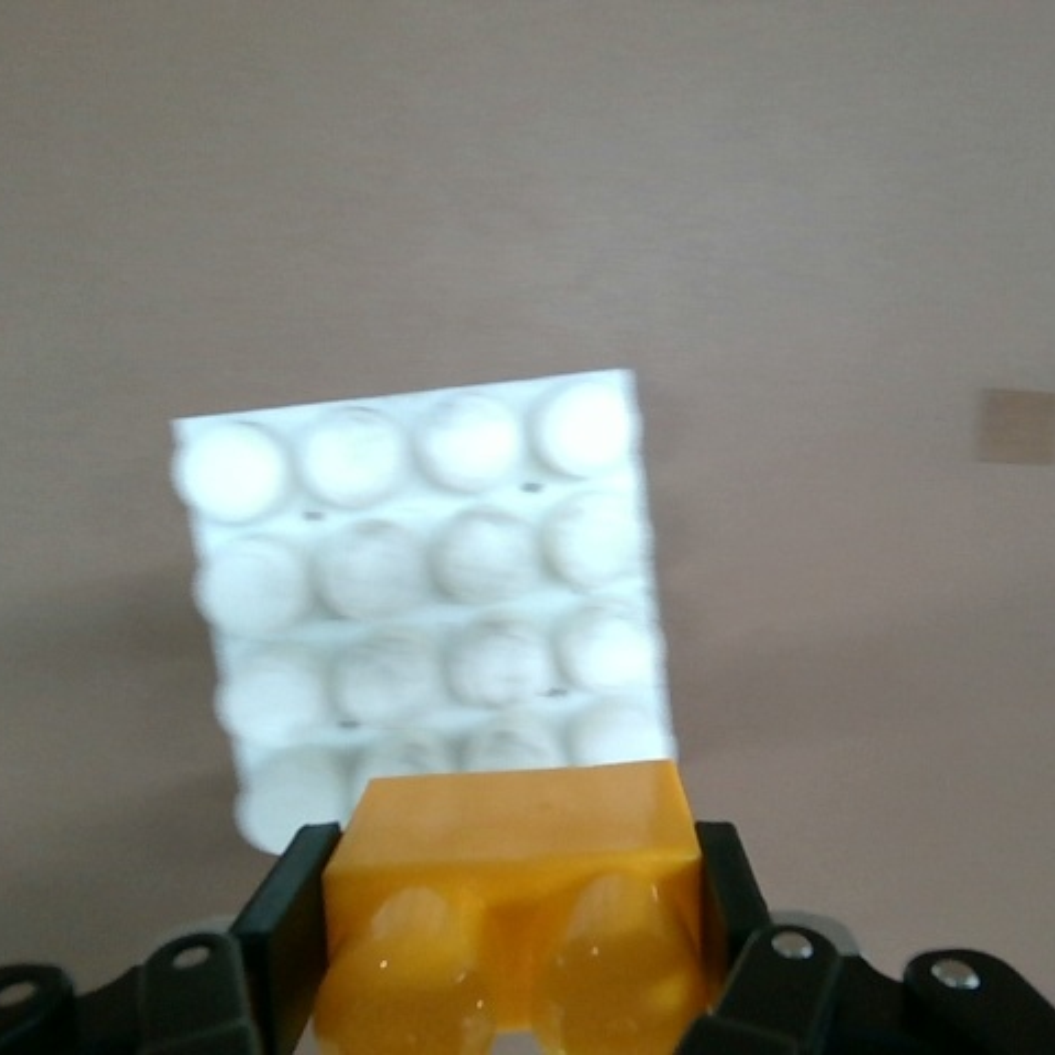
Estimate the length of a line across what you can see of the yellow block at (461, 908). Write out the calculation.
Real size ≈ 6.0 cm
Edges: (326, 908), (697, 908)
Size in pixels = 697 − 326 = 371 px
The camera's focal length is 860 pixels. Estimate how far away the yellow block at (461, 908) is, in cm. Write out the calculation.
Distance from the camera = focal length × real size / size in pixels = 860 × 6.0 / 371 = 13.9 cm
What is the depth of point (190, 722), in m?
0.254
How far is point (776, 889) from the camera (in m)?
0.287
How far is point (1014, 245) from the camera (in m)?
0.269
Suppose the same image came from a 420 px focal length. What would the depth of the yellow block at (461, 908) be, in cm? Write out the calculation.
Distance from the camera = focal length × real size / size in pixels = 420 × 6.0 / 371 = 6.8 cm
